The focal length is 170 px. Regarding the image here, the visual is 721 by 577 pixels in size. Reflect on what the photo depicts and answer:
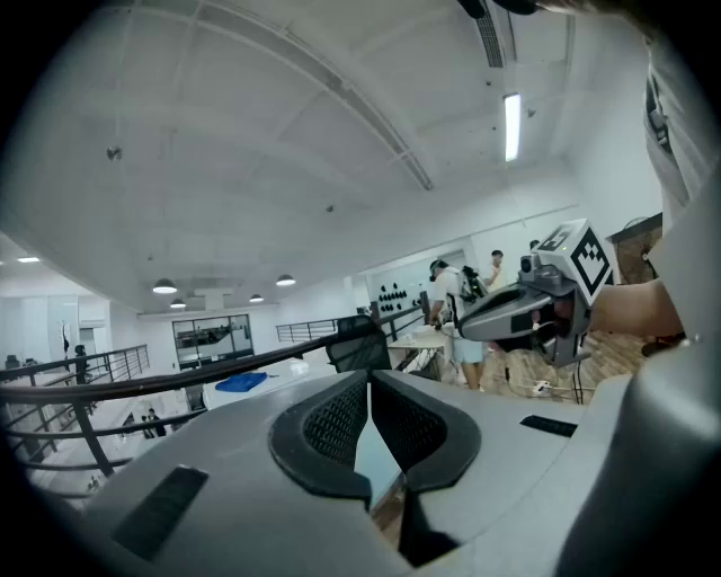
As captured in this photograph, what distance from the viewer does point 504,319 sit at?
0.15m

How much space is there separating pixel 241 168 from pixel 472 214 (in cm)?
439.8

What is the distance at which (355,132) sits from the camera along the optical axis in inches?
77.53

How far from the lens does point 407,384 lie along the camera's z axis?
8.3 cm

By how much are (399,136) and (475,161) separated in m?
2.00

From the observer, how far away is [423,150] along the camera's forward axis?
2435 mm

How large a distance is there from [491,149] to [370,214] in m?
3.09

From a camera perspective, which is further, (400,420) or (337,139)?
(337,139)

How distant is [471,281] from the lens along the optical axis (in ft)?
5.49

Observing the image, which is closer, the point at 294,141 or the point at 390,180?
the point at 294,141

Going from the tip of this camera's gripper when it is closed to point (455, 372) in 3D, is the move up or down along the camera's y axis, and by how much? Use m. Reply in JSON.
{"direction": "down", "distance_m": 1.319}

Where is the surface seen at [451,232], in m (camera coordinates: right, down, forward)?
(1.871, -1.162, 3.362)

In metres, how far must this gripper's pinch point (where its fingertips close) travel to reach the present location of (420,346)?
1.87

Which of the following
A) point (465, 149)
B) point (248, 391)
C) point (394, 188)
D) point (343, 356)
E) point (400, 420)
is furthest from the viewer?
point (394, 188)

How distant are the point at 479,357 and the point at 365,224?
3.63 metres

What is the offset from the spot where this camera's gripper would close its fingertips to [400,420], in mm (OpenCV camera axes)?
(11, 16, -36)

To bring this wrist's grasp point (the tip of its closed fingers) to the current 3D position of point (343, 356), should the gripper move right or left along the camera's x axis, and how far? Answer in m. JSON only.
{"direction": "left", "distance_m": 0.169}

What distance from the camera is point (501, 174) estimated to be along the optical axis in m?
2.82

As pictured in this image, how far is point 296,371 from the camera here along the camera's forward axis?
0.61 metres

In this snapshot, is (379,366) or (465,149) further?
(465,149)

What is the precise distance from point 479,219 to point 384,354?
3.51m

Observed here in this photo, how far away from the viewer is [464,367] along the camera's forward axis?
5.430 ft

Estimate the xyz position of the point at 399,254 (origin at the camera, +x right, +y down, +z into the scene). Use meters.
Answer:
(0.791, -0.735, 3.788)

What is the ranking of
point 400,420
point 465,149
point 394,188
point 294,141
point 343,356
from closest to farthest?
point 400,420
point 343,356
point 294,141
point 465,149
point 394,188

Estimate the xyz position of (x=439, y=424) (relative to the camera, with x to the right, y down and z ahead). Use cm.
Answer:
(3.0, 5.4, 5.3)

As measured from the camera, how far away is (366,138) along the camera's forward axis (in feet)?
6.89

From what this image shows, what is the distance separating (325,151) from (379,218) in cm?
205.9
